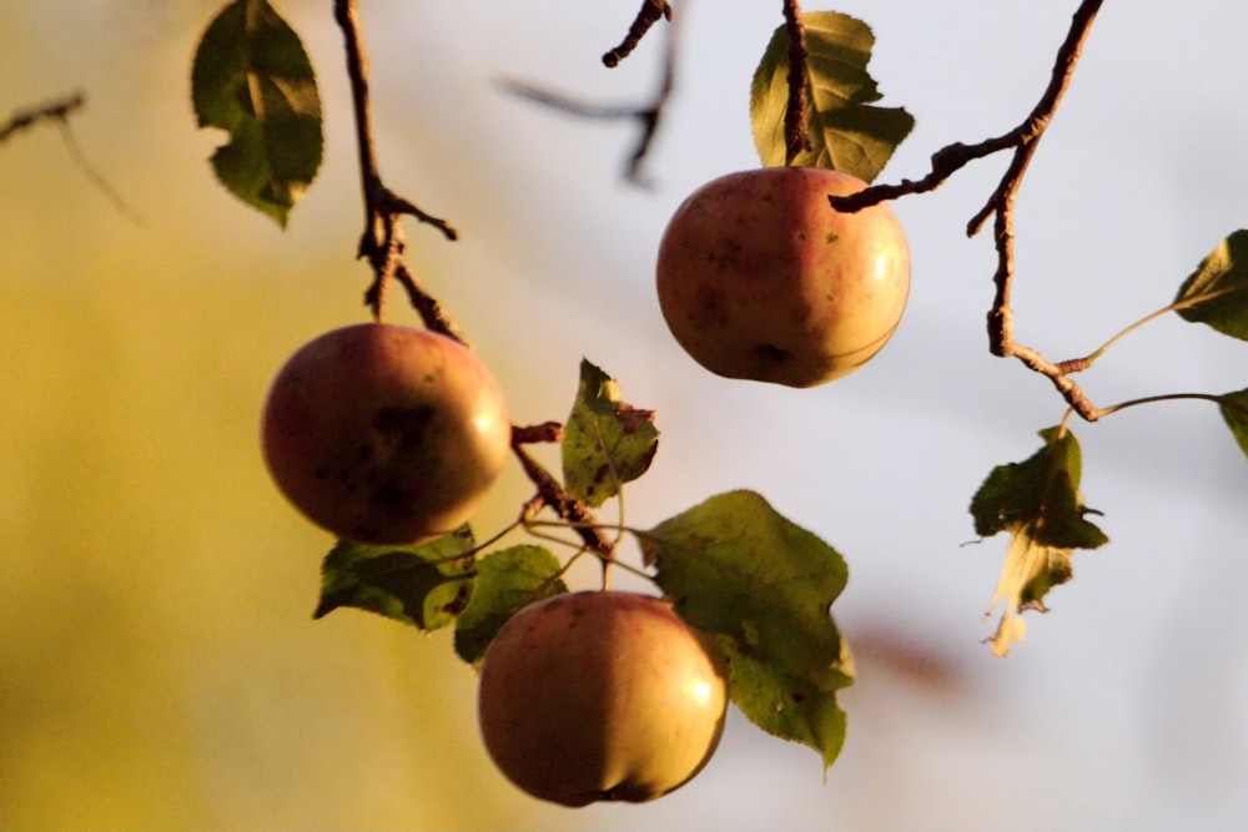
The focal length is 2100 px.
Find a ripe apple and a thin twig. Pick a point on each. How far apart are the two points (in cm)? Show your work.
Ripe apple: pixel (781, 277), depth ≈ 54.0 cm
Thin twig: pixel (562, 503), depth ≈ 53.9 cm
Gap across the image ≈ 8.1 cm
Depth gap = 54.0 − 53.9 = 0.1 cm
Distance = √(gap across the image² + depth gap²) = √(8.1² + 0.1²) = 8.1 cm
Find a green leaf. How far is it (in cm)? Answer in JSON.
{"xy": [761, 611], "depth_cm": 50.3}
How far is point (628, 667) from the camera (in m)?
0.508
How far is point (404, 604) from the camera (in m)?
0.551
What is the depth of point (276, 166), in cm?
57.8
